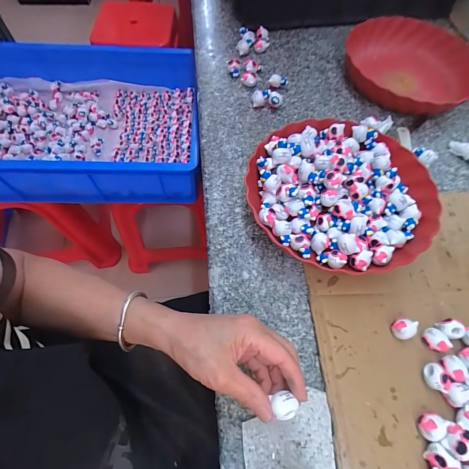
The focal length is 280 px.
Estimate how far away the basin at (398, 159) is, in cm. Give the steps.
Edges: (246, 197), (439, 197)
True span ≈ 26.3 cm
Span in the image = 439 - 246 = 193 px
Distance from the camera = focal length * true span / span in the image = 280 * 26.3 / 193 = 38.2 cm
